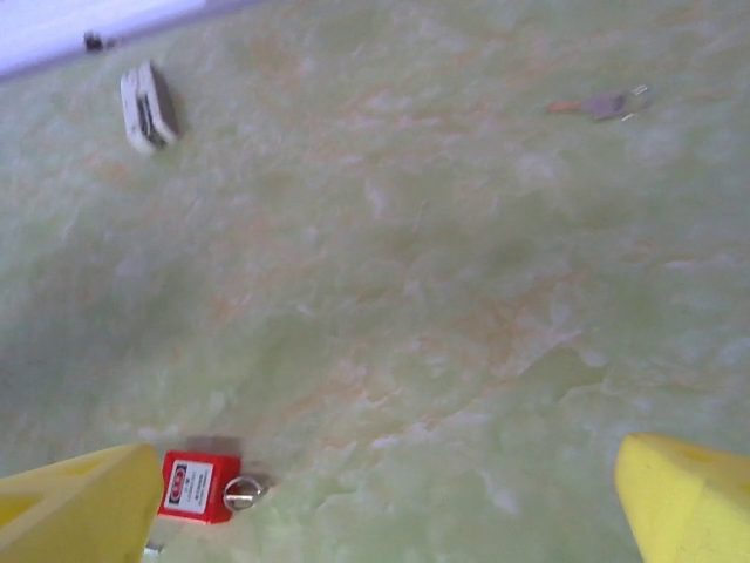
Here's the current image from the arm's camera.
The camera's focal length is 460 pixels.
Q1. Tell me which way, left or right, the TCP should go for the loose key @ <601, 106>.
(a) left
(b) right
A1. (b) right

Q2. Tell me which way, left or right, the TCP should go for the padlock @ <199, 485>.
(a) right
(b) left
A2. (b) left

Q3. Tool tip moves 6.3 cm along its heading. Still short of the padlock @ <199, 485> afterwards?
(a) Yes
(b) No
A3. (a) Yes

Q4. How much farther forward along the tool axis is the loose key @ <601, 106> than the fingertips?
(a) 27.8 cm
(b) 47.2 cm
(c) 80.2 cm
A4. (a) 27.8 cm

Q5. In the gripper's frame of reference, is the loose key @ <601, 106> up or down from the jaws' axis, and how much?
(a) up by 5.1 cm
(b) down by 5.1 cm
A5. (a) up by 5.1 cm

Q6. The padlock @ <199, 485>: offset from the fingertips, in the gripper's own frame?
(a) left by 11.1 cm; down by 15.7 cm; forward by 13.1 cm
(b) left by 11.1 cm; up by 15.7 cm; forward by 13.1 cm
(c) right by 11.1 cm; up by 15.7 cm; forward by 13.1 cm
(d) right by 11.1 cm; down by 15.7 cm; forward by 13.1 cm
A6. (a) left by 11.1 cm; down by 15.7 cm; forward by 13.1 cm

